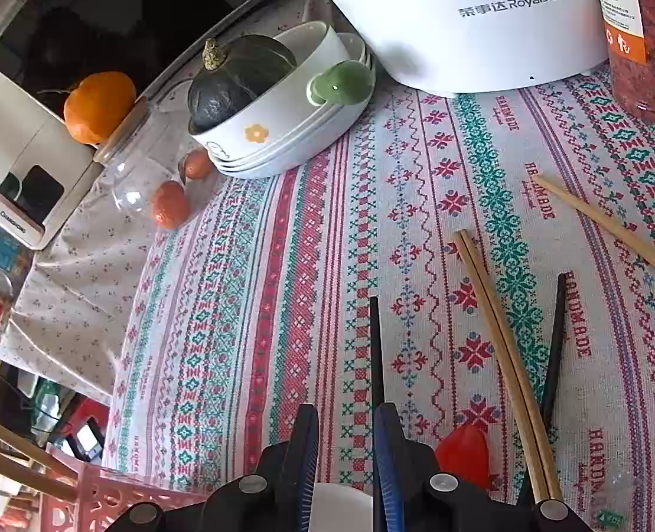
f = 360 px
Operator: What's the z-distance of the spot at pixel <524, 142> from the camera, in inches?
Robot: 7 inches
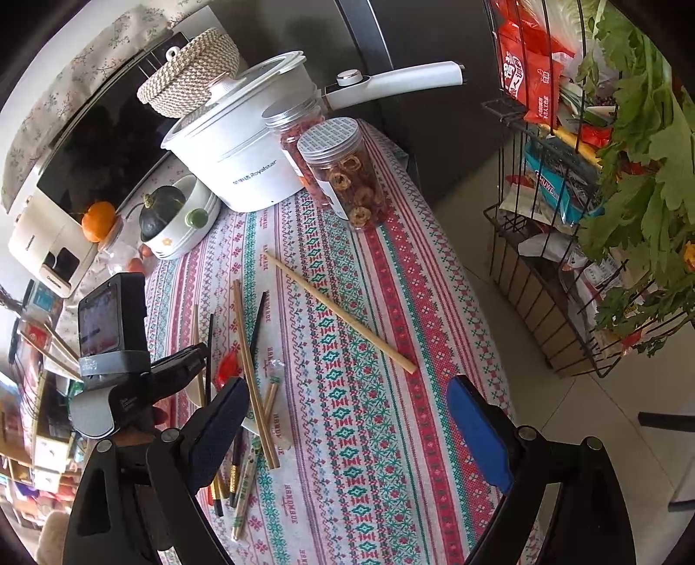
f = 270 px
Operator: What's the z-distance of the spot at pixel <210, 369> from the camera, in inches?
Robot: 11 inches
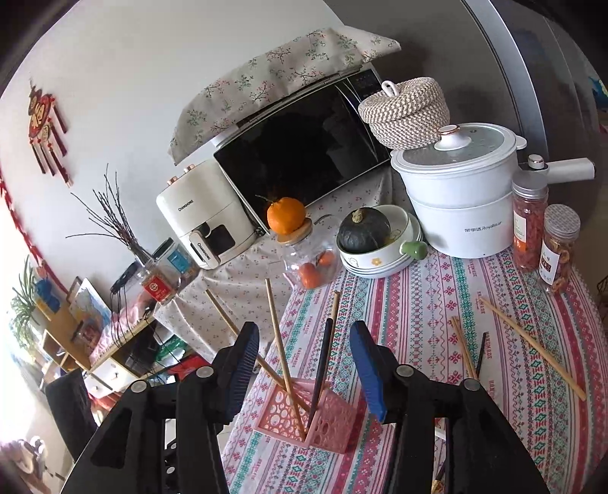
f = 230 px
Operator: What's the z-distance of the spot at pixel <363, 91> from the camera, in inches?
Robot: 17 inches
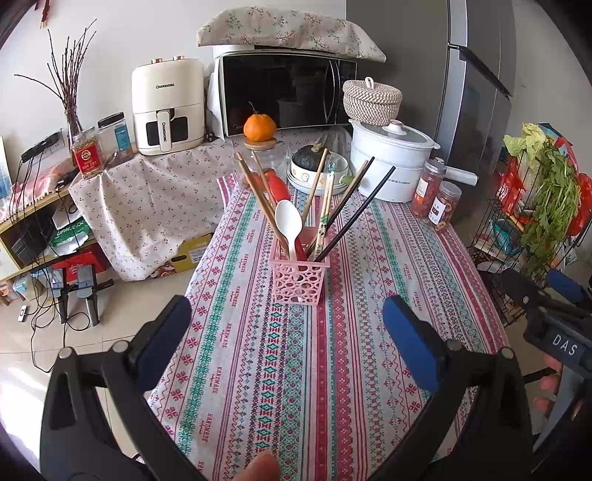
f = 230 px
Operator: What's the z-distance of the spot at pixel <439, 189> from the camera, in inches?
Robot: 17 inches
